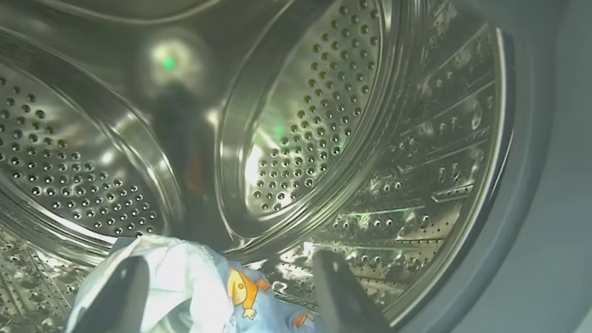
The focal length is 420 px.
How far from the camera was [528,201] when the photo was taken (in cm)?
17.6

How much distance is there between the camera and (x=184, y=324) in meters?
0.181

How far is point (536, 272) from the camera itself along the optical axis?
0.560 ft

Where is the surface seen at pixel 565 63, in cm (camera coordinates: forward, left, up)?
(13.8, -8.1, 3.1)

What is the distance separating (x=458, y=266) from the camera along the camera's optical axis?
0.212 metres

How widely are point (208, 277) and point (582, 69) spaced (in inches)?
6.08

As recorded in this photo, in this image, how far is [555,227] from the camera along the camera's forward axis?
162 millimetres

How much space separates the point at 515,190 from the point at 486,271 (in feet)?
0.134

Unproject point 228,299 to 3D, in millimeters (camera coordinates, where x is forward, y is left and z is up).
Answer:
(184, 31, -62)

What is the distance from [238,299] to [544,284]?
0.128m

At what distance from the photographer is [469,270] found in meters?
0.206

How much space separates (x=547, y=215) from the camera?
0.544 feet

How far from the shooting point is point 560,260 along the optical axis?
6.35 inches

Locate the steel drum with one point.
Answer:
[39,147]
